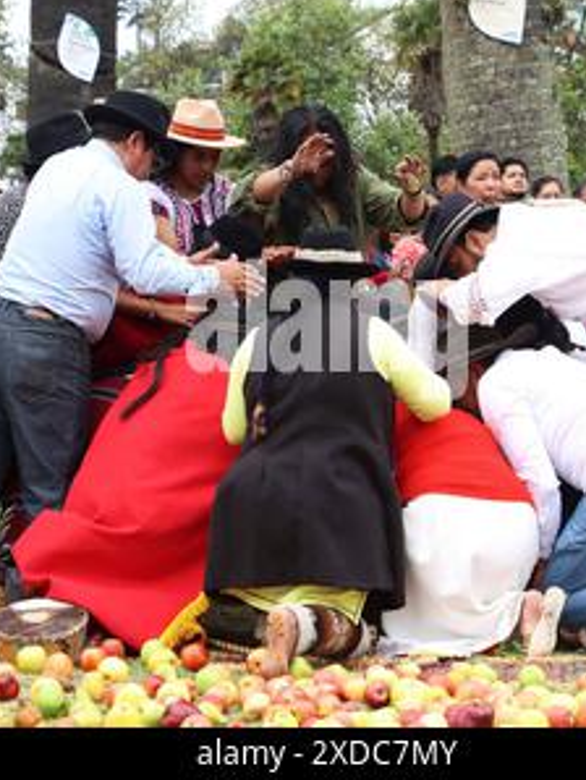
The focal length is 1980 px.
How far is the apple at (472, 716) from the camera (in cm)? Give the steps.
Edge pixels: (444, 715), (494, 715)
True span ≈ 13.3 cm
Span in the image = 494 − 444 = 50 px
Depth = focal length × true span ÷ span in the image = 1980 × 13.3 ÷ 50 = 526.7 cm
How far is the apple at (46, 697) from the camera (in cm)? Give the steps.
Edge pixels: (48, 676), (48, 719)
True span ≈ 12.5 cm
Span in the image = 719 − 676 = 43 px
Depth = focal length × true span ÷ span in the image = 1980 × 12.5 ÷ 43 = 575.6 cm
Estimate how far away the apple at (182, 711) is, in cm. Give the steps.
Edge pixels: (162, 725), (193, 703)
True span ≈ 10.5 cm
Span in the image = √((193 − 162)² + (725 − 703)²) = 38 px
Depth = focal length × true span ÷ span in the image = 1980 × 10.5 ÷ 38 = 547.1 cm
